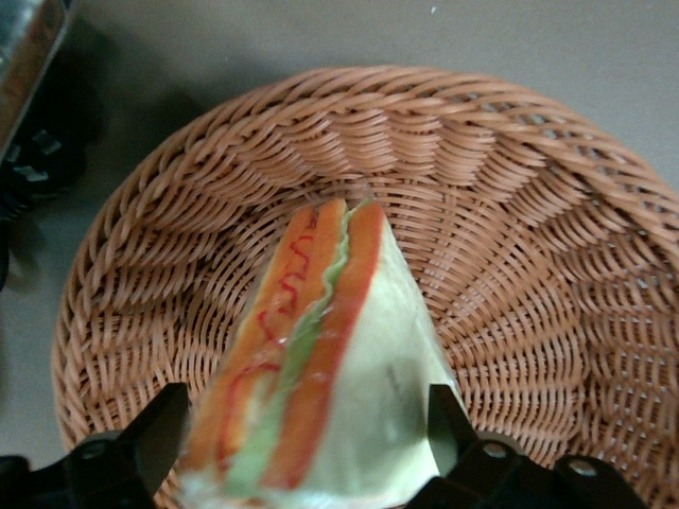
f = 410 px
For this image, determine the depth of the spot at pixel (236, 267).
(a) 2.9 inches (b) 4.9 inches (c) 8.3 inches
c
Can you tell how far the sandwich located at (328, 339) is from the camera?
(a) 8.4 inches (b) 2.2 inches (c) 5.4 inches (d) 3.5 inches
c
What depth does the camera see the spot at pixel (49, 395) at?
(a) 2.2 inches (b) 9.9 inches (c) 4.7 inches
b
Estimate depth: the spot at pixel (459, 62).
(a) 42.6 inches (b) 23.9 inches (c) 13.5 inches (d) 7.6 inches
d
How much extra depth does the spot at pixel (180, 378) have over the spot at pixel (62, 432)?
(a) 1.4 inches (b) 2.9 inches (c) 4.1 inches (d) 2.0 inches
a
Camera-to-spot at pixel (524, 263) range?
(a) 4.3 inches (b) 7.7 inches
b
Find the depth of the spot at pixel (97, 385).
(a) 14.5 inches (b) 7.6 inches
b
